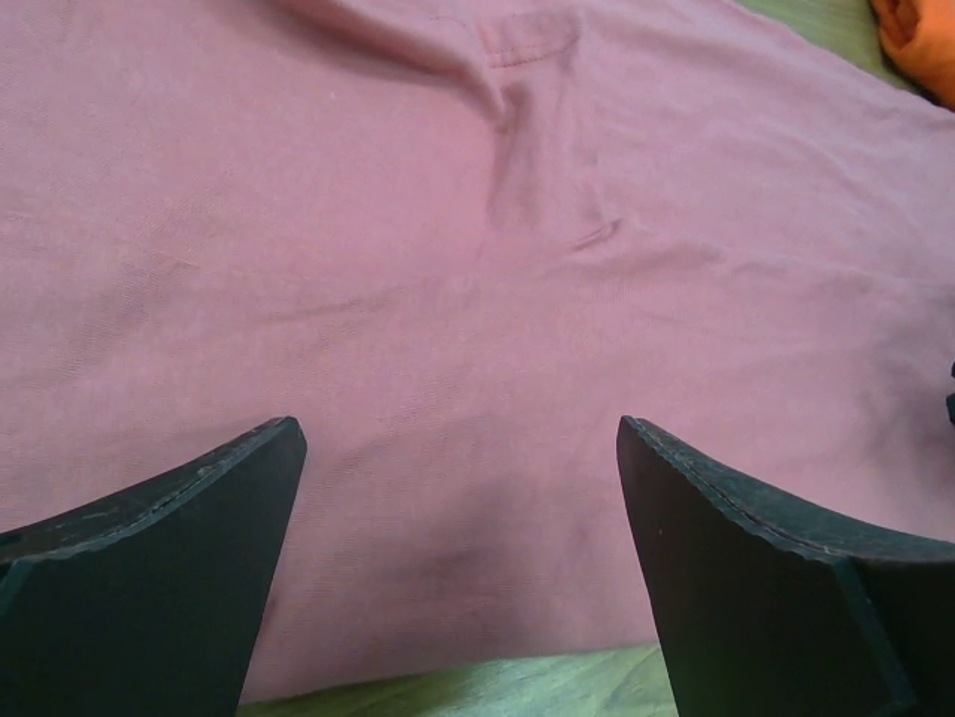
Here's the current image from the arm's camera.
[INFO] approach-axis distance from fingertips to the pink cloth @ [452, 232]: 80 mm.
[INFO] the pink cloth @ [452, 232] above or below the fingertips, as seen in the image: Above.
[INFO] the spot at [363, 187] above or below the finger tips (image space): Above.
